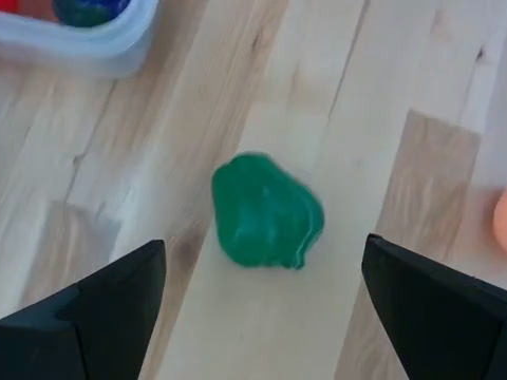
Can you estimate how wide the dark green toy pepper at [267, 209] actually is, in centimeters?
4.8cm

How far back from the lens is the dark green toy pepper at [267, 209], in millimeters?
145mm

